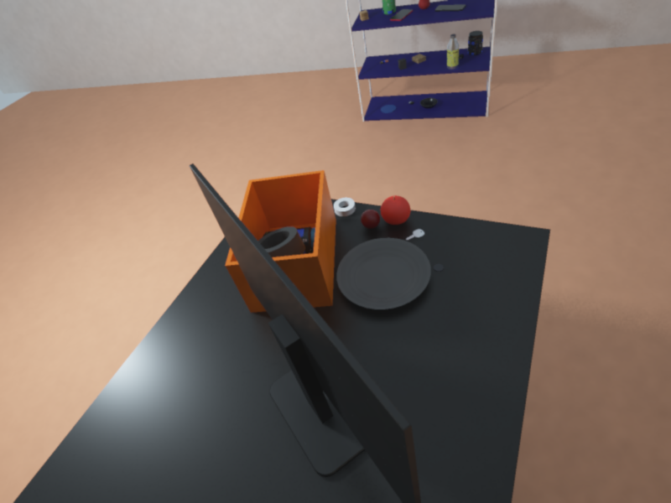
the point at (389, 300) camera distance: 96.5 centimeters.
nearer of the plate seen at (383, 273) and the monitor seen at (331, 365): The monitor.
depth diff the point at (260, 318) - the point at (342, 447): 24.5 centimeters.
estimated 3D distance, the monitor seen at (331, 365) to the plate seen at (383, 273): 55.0 centimeters.
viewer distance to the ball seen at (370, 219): 111.6 centimeters.
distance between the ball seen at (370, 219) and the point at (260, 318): 37.8 centimeters.
